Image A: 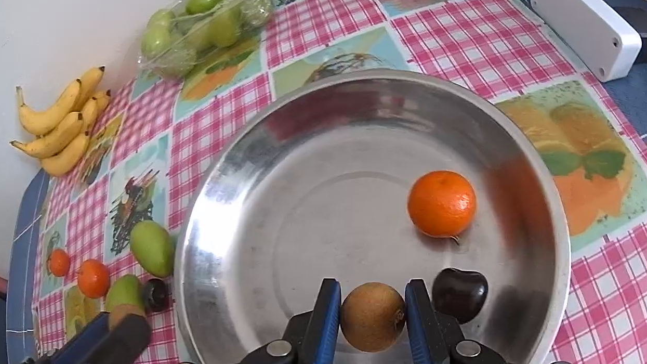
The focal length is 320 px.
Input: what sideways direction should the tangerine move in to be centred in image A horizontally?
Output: left
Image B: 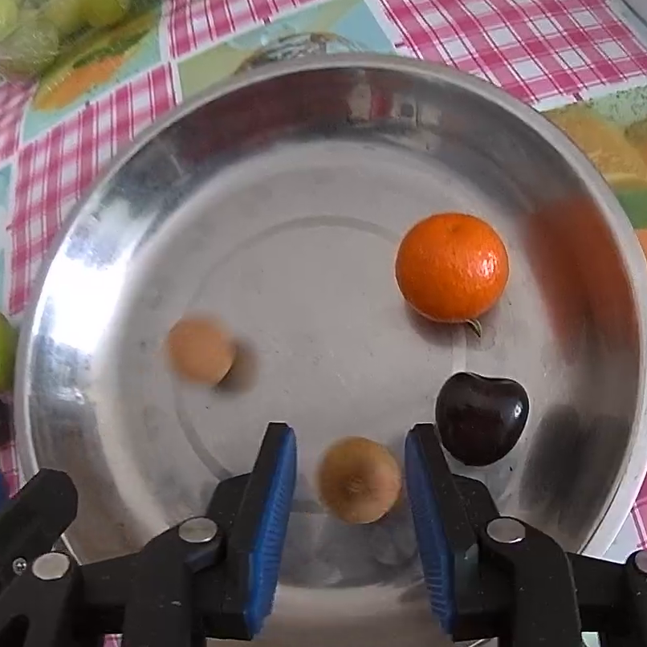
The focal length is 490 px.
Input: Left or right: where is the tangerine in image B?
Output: right
